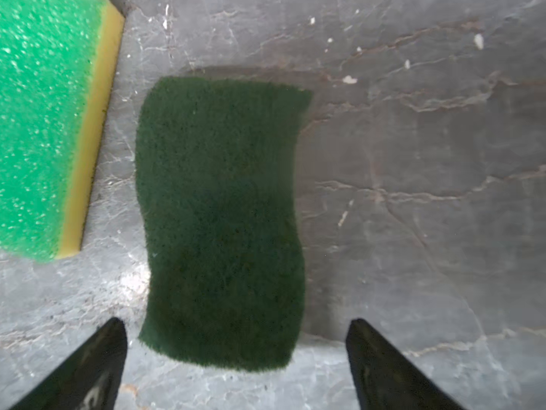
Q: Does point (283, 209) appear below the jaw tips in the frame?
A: no
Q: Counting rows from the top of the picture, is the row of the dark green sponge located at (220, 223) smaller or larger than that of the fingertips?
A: smaller
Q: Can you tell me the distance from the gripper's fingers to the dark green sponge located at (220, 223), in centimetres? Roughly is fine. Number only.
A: 4
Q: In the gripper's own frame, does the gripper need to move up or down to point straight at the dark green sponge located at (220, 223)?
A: up
